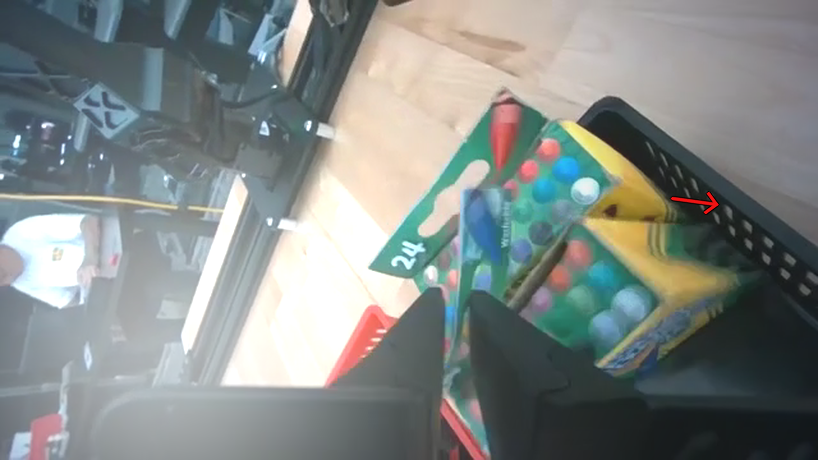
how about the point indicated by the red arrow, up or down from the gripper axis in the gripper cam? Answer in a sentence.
For the fingers to point right at the point indicated by the red arrow, the wrist-cam view says move up.
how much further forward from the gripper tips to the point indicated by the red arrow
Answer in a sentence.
The approach-axis offset between the TCP and the point indicated by the red arrow is 2.8 cm.
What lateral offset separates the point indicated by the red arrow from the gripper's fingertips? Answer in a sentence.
Laterally, the point indicated by the red arrow lies away from the gripper tips by 8.5 cm right.
